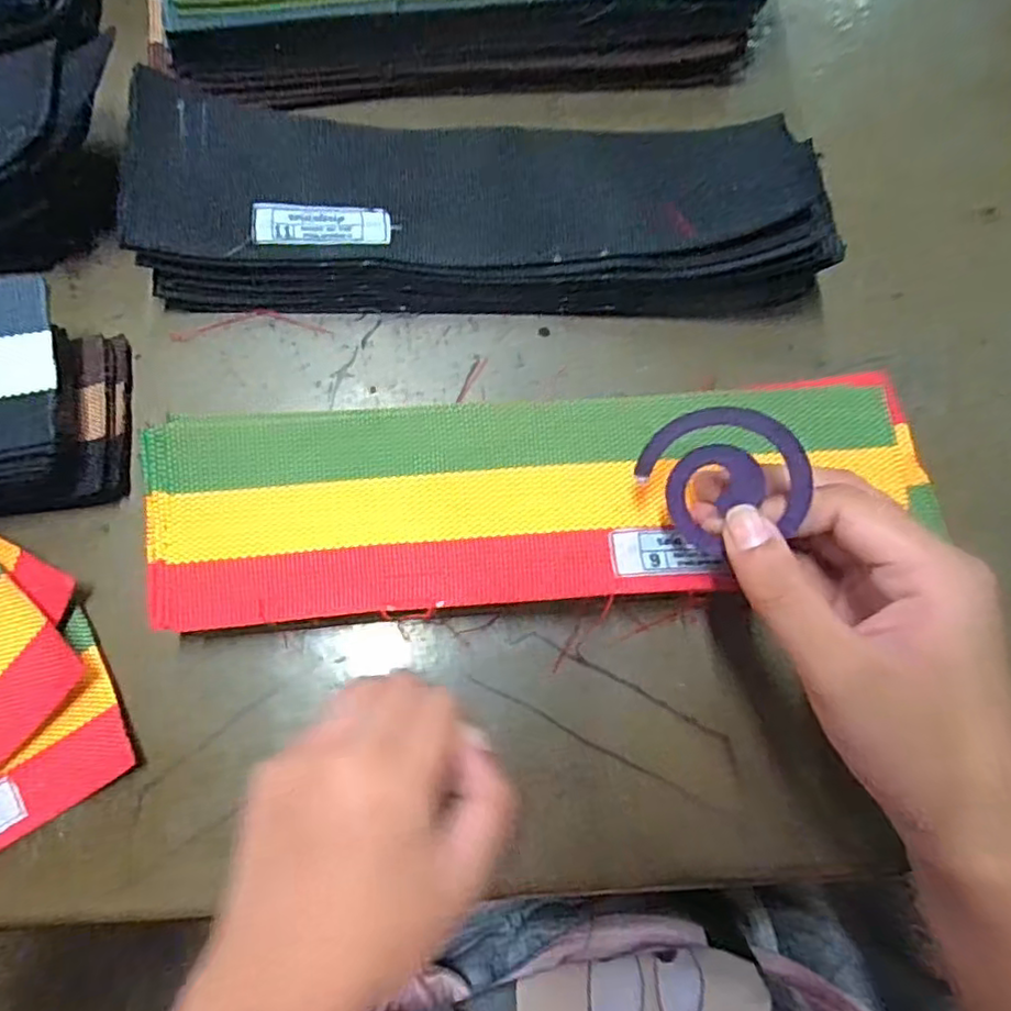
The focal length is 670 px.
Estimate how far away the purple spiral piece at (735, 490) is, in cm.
23.1
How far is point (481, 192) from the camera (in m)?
0.287
